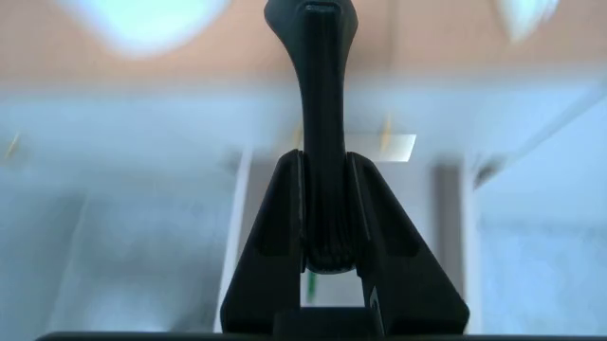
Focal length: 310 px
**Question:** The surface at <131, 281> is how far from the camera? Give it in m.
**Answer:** The camera is separated from the surface at <131, 281> by 1.051 m.

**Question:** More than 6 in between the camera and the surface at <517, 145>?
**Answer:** yes

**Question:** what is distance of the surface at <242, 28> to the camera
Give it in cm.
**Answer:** From the viewpoint of this photo, the surface at <242, 28> is 23.5 cm away.

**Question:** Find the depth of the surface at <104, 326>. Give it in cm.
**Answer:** Measured from the camera, the surface at <104, 326> is 102.8 cm away.

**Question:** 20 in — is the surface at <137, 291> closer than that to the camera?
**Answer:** no

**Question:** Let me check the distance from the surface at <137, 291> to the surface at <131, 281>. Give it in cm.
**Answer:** The 3D distance between the surface at <137, 291> and the surface at <131, 281> comes to 4.1 cm.

